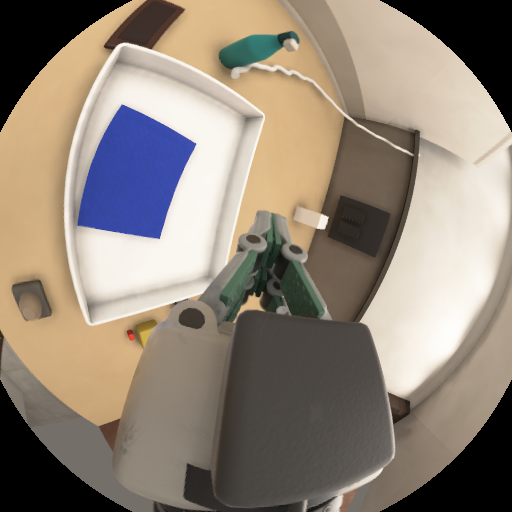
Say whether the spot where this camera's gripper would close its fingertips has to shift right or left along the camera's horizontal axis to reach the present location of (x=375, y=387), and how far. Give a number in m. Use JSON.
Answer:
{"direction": "right", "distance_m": 0.016}

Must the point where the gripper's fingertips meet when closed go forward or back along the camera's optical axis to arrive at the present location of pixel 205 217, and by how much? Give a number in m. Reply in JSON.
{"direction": "forward", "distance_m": 0.219}

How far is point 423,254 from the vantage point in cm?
74.1

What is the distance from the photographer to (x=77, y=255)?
163 millimetres

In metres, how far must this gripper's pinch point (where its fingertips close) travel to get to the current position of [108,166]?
0.252

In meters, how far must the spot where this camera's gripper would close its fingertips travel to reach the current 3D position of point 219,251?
0.277

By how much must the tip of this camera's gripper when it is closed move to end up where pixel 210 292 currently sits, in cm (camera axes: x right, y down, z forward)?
(-2.4, 2.0, -7.2)

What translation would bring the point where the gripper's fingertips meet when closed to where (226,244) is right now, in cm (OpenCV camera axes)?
(-7.2, -2.0, 24.4)

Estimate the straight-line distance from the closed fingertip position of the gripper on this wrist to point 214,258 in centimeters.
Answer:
29.6

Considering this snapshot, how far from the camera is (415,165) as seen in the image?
1.797ft

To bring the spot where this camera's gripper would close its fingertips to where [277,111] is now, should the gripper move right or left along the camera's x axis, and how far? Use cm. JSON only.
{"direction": "right", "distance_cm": 5.6}

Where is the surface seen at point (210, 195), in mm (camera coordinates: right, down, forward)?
(-97, -128, 339)

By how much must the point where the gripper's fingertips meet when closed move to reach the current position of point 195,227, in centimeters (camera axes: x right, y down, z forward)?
(-13.5, -5.4, 20.9)

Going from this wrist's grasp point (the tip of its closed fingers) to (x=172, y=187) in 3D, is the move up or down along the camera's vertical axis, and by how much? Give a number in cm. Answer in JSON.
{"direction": "up", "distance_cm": 11.4}

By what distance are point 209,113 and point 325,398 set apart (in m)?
0.381

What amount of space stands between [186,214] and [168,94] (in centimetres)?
23.6

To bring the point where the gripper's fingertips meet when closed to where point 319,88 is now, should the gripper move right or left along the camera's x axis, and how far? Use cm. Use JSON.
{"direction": "right", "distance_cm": 24.6}

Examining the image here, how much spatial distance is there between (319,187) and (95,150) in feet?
3.022

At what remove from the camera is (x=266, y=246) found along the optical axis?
93 millimetres

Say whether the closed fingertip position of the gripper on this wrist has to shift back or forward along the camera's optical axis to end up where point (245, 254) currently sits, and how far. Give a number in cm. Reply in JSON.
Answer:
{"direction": "back", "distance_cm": 5.4}
